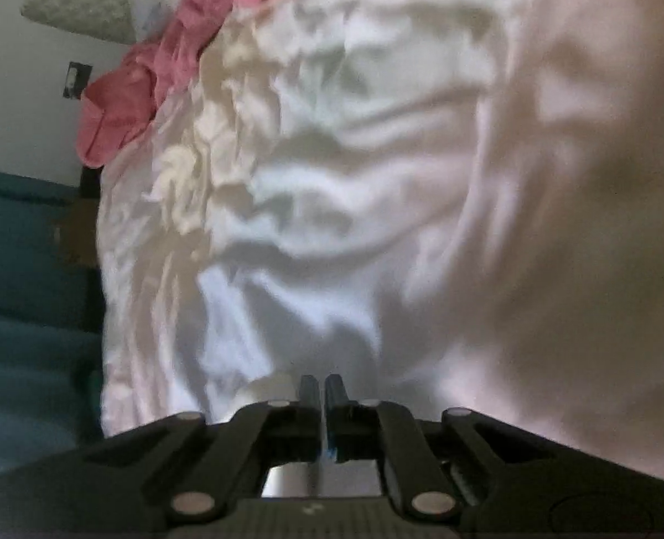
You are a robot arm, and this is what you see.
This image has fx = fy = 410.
please estimate depth for pixel 329,140
1: 12 centimeters
2: 21 centimeters
2
So how far away from us is pixel 206,140 in this picture?
1: 37 centimeters
2: 24 centimeters
1
How far are pixel 206,140 and pixel 41,205 from each other?
1: 50 centimeters
2: 86 centimeters
3: 146 centimeters
4: 249 centimeters
3
What's the camera depth reading for pixel 84,264?
1: 247 centimeters
2: 126 centimeters
2
How far back from the lens is pixel 71,178?
1: 145 centimeters
2: 80 centimeters
1
Pixel 41,205 is how far from the camera?
1: 548 centimeters
2: 273 centimeters
3: 136 centimeters
4: 68 centimeters
3
What is the distance between pixel 84,264 and pixel 329,140, measured point to point?
1: 247 centimeters
2: 137 centimeters
3: 444 centimeters
2
